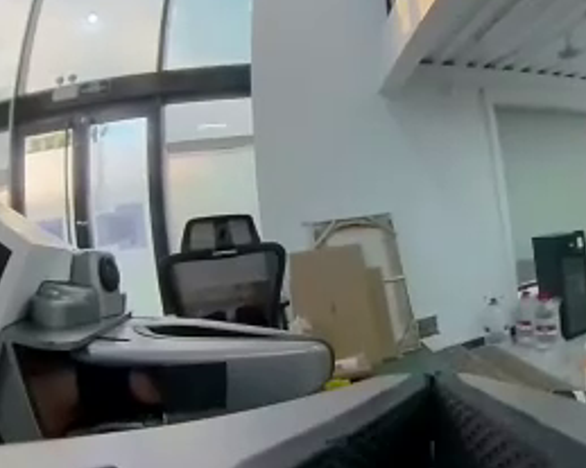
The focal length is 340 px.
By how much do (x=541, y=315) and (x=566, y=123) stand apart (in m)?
2.369

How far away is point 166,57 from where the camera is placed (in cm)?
344.8

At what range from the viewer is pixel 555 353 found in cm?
235.2

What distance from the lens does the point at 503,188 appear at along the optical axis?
303.0 cm

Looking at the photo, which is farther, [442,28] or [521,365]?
[521,365]

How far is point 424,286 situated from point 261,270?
80.58 inches

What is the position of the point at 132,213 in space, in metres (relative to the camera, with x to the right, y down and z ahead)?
(-1.588, -0.177, 3.518)

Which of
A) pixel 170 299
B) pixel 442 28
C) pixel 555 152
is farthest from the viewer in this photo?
pixel 555 152

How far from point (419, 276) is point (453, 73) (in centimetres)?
216.4

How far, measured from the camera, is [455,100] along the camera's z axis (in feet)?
9.989

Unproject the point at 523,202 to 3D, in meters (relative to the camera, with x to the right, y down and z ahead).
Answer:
(2.436, -0.316, 3.077)

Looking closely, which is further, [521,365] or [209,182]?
[209,182]

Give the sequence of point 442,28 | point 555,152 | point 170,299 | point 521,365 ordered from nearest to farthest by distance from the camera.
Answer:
1. point 170,299
2. point 442,28
3. point 521,365
4. point 555,152

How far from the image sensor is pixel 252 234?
1.676 meters

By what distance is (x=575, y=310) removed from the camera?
100.61 inches

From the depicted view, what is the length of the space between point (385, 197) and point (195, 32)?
2634 millimetres

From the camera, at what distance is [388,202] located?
3126 mm

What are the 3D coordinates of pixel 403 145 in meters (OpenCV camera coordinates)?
(1.026, -0.853, 3.098)

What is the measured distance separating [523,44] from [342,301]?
2.934 metres

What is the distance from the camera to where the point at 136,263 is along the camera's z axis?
352.5 cm

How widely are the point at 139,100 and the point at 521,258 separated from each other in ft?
14.252

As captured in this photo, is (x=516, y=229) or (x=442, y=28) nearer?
(x=442, y=28)

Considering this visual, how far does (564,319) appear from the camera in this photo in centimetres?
257.3
